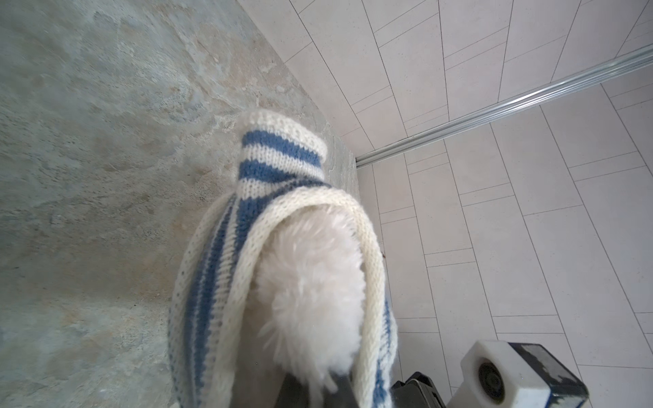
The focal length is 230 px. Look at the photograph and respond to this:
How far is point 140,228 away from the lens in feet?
0.69

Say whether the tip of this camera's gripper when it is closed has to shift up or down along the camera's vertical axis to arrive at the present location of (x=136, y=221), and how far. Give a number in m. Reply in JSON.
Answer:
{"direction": "up", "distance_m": 0.048}

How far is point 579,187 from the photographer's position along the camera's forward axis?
1.921 ft

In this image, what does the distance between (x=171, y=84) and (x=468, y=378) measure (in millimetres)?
388

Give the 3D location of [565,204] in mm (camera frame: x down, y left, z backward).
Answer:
(-33, -650, -591)

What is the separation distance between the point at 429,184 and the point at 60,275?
33.52 inches

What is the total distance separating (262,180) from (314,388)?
2.69 inches

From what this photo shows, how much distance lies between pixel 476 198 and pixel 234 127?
28.06 inches

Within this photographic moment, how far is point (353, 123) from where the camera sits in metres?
0.76

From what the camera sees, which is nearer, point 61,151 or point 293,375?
point 293,375

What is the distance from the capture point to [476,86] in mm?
650

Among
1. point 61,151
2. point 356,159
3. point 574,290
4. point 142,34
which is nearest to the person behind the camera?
point 61,151

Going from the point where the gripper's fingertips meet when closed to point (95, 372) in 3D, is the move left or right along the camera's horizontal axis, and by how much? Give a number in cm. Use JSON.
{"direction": "left", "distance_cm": 16.1}

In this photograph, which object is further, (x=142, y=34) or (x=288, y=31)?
(x=288, y=31)

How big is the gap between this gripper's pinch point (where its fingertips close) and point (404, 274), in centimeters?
72.4

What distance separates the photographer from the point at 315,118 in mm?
615

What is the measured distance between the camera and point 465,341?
621mm

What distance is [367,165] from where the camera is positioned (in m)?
0.92

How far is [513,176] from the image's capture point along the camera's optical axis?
661 mm

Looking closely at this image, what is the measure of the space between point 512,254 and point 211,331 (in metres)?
0.79

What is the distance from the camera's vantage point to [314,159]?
0.11 metres

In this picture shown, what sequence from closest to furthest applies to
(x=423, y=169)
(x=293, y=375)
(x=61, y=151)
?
(x=293, y=375), (x=61, y=151), (x=423, y=169)

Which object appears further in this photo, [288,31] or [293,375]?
[288,31]

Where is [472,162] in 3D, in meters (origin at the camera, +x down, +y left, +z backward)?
(-0.163, -0.502, -0.726)

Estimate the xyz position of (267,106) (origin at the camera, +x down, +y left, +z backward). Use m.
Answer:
(-0.197, 0.091, -0.435)

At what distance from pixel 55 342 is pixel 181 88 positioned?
26.0cm

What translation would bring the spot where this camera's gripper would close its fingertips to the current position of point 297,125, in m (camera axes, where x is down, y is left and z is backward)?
(-0.089, 0.007, -0.007)
